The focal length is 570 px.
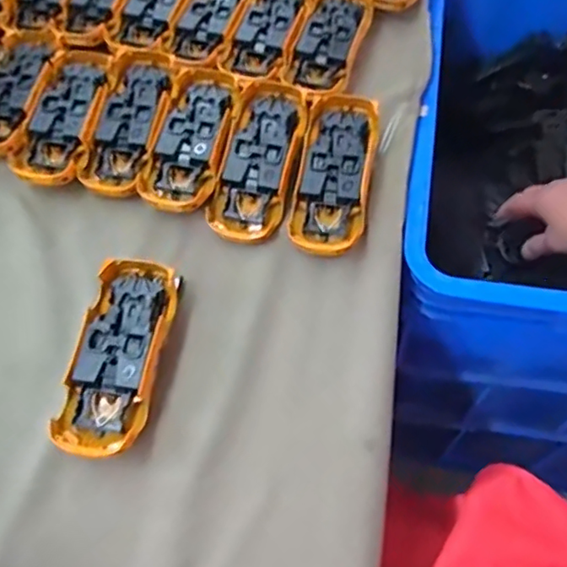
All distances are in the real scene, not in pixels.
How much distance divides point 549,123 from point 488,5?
17.8cm

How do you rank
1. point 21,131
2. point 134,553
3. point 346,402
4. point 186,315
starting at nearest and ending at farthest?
point 134,553 < point 346,402 < point 186,315 < point 21,131

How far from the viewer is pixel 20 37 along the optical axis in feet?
1.68

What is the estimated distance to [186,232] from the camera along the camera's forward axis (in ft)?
1.45

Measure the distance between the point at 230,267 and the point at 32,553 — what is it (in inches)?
8.59

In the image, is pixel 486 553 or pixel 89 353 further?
pixel 486 553

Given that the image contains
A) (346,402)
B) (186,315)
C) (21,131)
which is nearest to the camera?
(346,402)

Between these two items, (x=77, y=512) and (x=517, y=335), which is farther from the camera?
(x=517, y=335)

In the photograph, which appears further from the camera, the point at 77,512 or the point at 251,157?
the point at 251,157

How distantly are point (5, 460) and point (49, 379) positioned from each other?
0.183 ft

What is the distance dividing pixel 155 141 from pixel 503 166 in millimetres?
416

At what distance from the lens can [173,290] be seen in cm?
39.4

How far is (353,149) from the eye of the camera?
43.2 centimetres

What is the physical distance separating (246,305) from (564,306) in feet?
0.77

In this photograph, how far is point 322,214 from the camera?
43.1cm

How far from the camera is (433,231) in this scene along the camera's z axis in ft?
2.15

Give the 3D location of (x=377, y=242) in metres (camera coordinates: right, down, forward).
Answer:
(0.071, -0.031, 0.428)

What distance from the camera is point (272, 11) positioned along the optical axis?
507 mm

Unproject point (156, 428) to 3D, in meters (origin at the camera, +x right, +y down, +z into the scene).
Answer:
(-0.081, 0.093, 0.368)

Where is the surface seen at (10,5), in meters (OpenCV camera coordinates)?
(-0.252, -0.257, 0.535)

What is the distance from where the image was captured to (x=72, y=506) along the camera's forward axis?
1.138 feet

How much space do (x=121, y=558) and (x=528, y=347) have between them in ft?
1.20

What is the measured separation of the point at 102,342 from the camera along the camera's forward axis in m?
0.37
